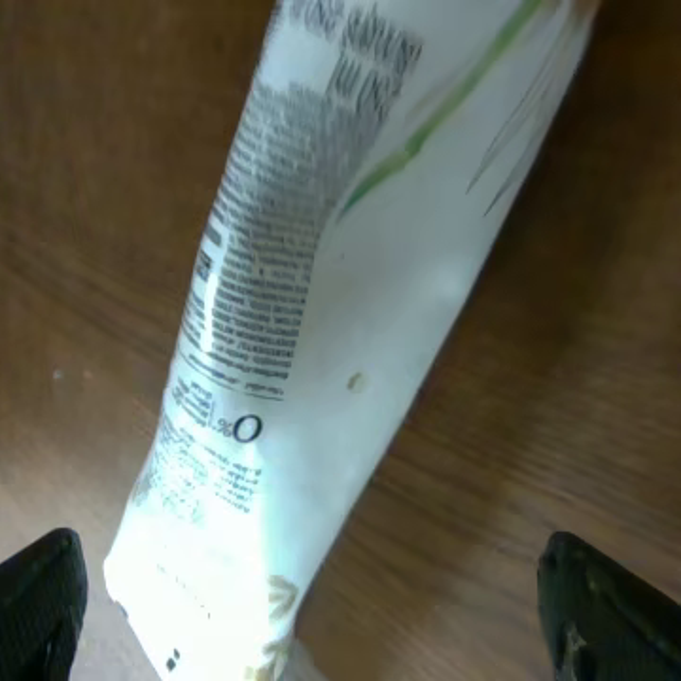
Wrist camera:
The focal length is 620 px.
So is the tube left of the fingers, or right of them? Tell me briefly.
Looks like right.

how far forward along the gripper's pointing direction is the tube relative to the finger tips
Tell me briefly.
Approx. 2.5 centimeters.

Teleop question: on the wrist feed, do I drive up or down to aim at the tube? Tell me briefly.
Go up to aim at the tube.

